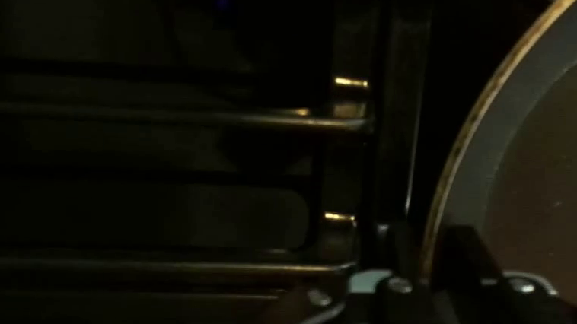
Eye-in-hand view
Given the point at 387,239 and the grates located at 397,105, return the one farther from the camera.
the grates located at 397,105
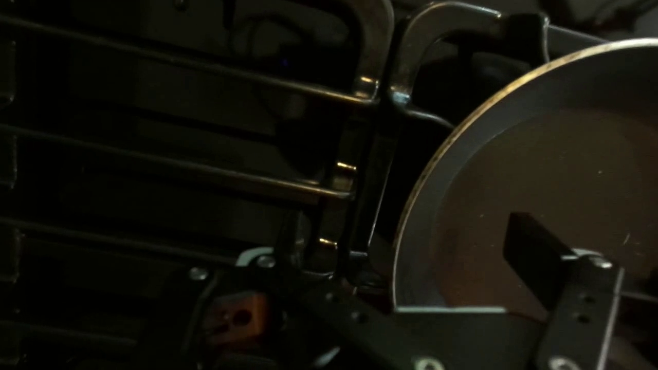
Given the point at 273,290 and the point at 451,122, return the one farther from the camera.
the point at 451,122
